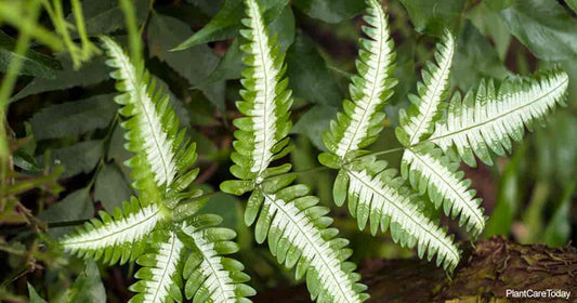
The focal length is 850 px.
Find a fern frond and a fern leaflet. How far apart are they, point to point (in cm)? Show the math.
Fern frond: at (149, 130), depth ≈ 66.5 cm
Fern leaflet: at (498, 115), depth ≈ 73.9 cm
Difference in the image plane ≈ 29.2 cm
Depth difference = 73.9 - 66.5 = 7.4 cm
Total distance = sqrt(difference in the image plane^2 + depth difference^2) = sqrt(29.2^2 + 7.4^2) = 30.1 cm
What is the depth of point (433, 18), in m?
0.803
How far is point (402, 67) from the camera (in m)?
0.876
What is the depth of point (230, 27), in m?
0.763
